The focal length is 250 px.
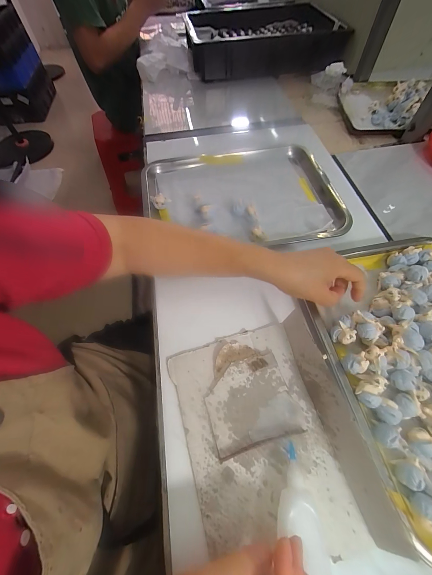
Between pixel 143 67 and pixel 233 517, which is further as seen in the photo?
pixel 143 67

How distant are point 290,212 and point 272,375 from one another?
0.299 m

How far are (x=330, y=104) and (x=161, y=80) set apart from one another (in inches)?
24.12

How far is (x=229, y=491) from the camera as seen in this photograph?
25.9 cm

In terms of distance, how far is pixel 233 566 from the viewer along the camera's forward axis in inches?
7.68

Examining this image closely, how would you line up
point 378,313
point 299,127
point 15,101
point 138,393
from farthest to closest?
1. point 15,101
2. point 299,127
3. point 138,393
4. point 378,313

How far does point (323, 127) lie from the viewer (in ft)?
2.074

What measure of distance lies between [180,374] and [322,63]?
1024 millimetres

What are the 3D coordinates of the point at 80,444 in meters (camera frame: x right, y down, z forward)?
(-0.123, 0.142, 0.223)

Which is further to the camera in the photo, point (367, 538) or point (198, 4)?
point (198, 4)

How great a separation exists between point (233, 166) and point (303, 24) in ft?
2.822

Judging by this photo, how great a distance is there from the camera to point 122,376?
15.51 inches

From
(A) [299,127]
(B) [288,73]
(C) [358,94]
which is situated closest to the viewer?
(A) [299,127]

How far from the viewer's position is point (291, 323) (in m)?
0.334

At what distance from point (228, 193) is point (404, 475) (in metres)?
0.464

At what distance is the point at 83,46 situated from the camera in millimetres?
885

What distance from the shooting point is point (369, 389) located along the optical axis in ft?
0.911

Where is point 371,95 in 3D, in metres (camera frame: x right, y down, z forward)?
(0.423, -0.523, 0.670)

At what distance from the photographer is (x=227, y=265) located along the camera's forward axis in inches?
11.97

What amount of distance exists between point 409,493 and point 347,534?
0.251ft

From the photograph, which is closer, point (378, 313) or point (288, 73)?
point (378, 313)

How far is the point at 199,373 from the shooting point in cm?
31.7

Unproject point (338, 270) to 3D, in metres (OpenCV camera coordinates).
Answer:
(0.141, -0.020, 0.284)
